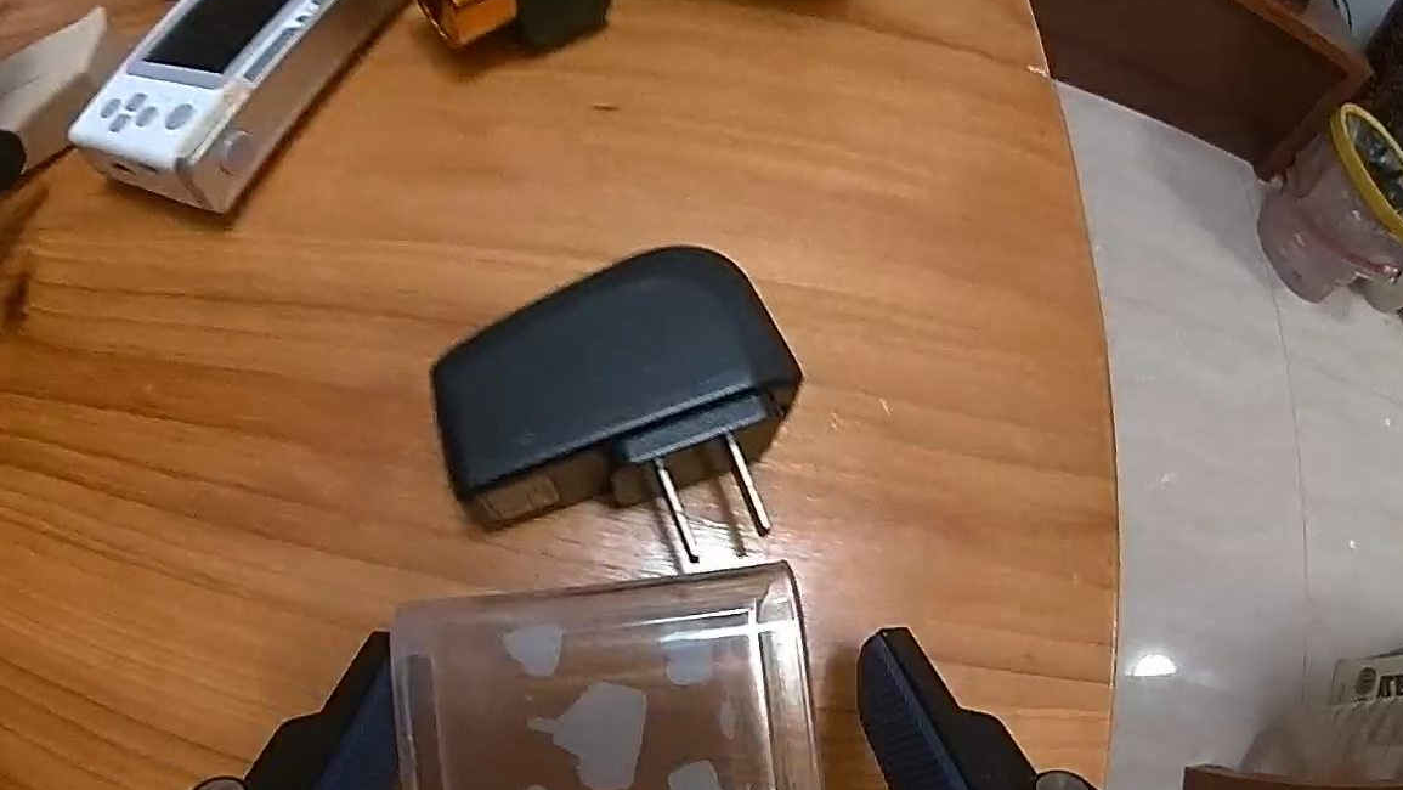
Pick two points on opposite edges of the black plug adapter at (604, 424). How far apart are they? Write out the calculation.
Physical size ~ 5.7 cm
Edge pixels: (447, 474), (798, 363)
Size in the image = sqrt((798 - 447)**2 + (474 - 363)**2) = 368 px
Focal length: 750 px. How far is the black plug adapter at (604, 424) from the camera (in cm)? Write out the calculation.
Distance = focal length * physical size / size in the image = 750 * 5.7 / 368 = 11.6 cm
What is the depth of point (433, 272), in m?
0.146
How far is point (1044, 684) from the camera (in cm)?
12.1
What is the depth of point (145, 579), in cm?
12.5
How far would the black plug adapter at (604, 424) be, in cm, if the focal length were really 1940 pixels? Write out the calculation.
Distance = focal length * physical size / size in the image = 1940 * 5.7 / 368 = 30.0 cm
